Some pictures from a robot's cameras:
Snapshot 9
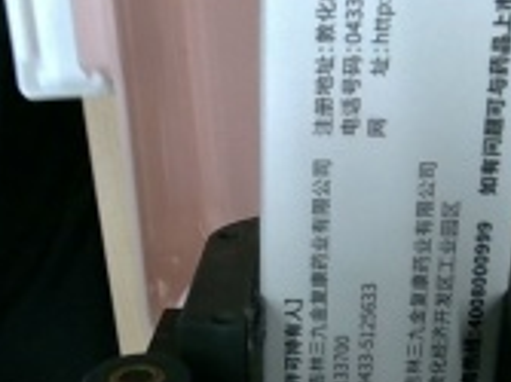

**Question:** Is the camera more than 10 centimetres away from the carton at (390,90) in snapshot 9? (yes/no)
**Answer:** no

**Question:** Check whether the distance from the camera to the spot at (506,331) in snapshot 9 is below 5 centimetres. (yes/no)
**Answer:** no

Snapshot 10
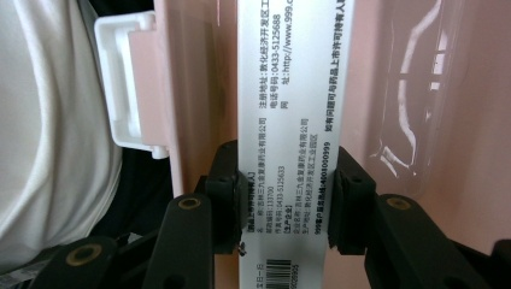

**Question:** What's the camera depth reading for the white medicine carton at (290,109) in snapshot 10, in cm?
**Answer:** 7.8 centimetres

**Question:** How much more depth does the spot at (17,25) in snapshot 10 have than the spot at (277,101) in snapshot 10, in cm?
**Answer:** 9.0 centimetres

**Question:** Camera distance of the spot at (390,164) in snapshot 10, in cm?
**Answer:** 20.2 centimetres

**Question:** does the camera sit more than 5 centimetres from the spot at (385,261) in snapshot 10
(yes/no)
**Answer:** yes

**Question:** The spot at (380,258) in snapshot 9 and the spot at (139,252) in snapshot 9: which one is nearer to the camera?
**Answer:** the spot at (380,258) in snapshot 9

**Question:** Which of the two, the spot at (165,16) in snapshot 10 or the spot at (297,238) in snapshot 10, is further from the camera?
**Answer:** the spot at (297,238) in snapshot 10

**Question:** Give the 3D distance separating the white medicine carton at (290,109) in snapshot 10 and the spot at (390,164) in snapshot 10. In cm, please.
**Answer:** 15.8 centimetres

